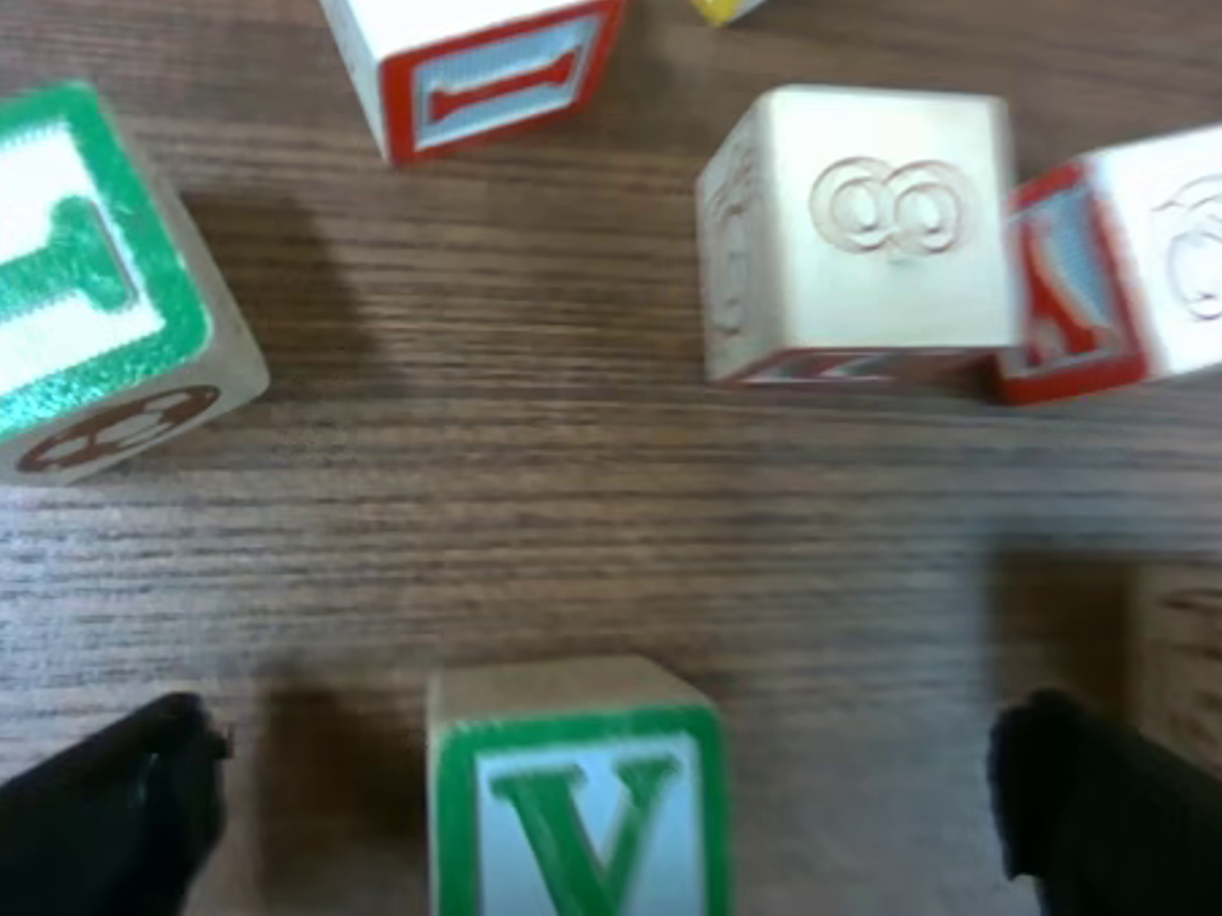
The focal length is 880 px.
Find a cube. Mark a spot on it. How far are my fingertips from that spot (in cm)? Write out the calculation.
Where the fingertips would meet: pixel (611, 743), depth ≈ 9.5 cm
Cube: pixel (578, 762), depth ≈ 8.3 cm
Ahead = object depth - fingertip depth = 8.3 - 9.5 = -1.2 cm
Right of the fingertips ≈ -0.3 cm
Down from the fingertips ≈ -0.2 cm
Straight-line distance = sqrt(ahead^2 + right^2 + down^2) = sqrt((-1.2)^2 + (-0.3)^2 + (-0.2)^2) = 1.3 cm
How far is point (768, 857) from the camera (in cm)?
11.6
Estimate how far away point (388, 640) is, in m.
0.110
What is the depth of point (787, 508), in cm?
12.2
